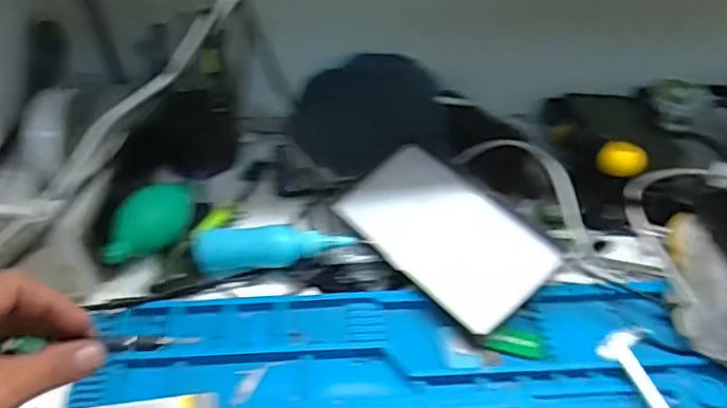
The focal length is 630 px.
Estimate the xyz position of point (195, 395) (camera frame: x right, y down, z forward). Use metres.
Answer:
(-0.118, 0.135, 0.441)

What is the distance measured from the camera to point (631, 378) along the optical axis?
0.462 m

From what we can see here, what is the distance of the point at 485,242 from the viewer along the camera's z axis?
51.9cm

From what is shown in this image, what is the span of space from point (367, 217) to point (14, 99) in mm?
316

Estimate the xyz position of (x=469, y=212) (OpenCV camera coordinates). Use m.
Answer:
(0.089, 0.008, 0.542)

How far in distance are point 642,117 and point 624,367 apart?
31.5cm

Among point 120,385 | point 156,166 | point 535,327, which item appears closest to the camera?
point 120,385

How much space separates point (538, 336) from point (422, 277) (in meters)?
0.096

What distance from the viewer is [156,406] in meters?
0.426

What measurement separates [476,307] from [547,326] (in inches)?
2.30

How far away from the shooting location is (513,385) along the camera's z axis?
463 millimetres

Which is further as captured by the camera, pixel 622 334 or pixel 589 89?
pixel 589 89

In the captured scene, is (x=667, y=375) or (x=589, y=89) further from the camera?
(x=589, y=89)

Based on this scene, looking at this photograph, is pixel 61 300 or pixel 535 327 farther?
pixel 535 327

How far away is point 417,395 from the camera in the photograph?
0.447 metres

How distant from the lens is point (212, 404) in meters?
0.437

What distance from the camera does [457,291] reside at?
49.6 centimetres

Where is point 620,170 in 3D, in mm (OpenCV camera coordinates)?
(207, -27, 527)

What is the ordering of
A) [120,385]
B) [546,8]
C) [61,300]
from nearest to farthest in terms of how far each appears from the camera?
1. [61,300]
2. [120,385]
3. [546,8]

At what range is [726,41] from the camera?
67.2 cm

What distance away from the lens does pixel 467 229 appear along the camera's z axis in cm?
53.1

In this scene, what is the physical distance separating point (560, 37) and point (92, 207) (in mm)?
545

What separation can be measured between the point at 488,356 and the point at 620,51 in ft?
1.382
